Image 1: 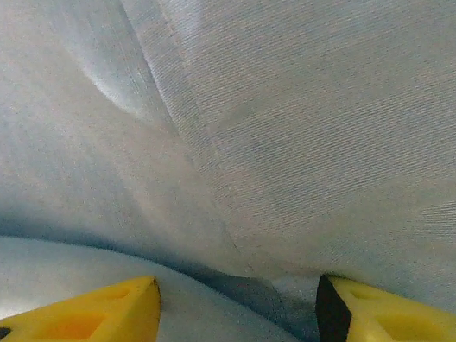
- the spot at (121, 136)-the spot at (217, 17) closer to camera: the spot at (217, 17)
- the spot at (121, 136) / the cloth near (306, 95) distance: 2.3 in
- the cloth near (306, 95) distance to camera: 3.3 in
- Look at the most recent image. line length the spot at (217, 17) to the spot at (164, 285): 2.9 in
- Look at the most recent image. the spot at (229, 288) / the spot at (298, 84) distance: 2.5 in
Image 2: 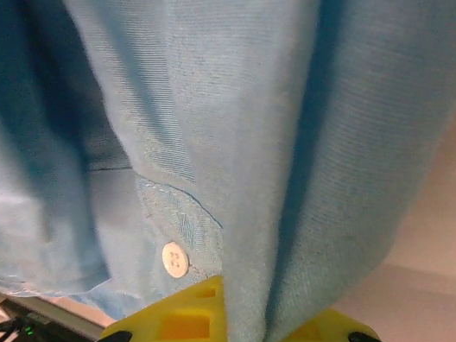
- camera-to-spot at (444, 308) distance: 4.1 in
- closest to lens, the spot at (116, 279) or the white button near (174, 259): the white button near (174, 259)
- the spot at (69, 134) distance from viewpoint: 6.0 in
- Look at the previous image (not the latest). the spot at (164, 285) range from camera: 3.9 in
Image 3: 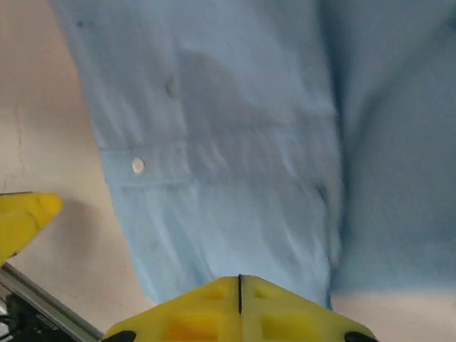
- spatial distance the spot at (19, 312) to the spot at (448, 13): 23.2 in
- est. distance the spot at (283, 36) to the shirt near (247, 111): 1.9 in
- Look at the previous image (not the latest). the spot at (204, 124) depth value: 4.1 in
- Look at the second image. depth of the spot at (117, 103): 4.9 in
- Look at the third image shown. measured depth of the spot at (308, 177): 7.8 in
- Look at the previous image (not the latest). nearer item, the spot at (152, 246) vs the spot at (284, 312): the spot at (284, 312)
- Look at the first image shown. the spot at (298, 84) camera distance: 3.3 in
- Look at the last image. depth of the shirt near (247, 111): 8.2 in
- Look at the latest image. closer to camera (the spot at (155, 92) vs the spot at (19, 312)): the spot at (155, 92)
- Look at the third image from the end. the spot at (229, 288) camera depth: 4.1 in
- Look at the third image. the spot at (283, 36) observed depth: 7.3 in
